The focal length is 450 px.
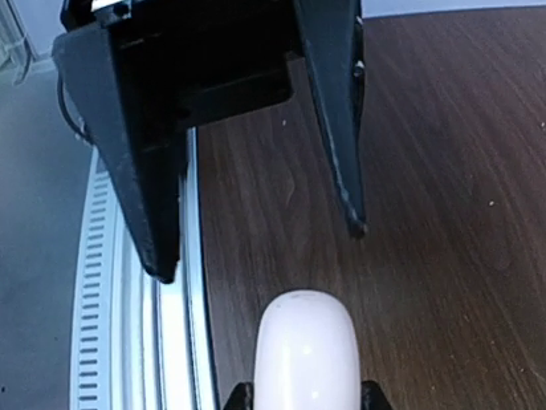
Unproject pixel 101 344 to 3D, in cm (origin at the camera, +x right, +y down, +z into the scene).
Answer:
(-15.2, 12.5, 36.8)

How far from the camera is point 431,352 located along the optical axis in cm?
33.9

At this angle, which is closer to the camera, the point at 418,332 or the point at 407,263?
the point at 418,332

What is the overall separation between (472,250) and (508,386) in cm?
13.3

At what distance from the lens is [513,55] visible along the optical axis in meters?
0.554

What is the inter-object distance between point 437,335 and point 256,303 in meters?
0.156

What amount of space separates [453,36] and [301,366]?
0.636m

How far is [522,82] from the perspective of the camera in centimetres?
51.6

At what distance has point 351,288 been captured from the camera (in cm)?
38.2

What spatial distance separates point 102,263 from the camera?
1.368 ft

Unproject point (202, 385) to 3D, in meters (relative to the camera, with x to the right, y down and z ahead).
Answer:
(-0.058, 0.146, 0.341)

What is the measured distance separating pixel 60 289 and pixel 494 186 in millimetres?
449

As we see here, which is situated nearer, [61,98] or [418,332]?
[418,332]

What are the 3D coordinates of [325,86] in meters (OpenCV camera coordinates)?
(0.013, -0.030, 0.111)

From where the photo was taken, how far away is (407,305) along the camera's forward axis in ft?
1.201

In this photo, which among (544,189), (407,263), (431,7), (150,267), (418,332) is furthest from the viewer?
(431,7)

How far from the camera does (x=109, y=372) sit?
35.2 cm

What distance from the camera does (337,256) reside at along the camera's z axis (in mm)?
402

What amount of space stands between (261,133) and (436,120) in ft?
0.666

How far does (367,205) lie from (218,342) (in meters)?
0.192

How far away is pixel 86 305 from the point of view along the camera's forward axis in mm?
392

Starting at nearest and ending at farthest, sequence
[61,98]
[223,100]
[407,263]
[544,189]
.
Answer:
[223,100], [407,263], [544,189], [61,98]

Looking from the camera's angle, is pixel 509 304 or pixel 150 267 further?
pixel 509 304
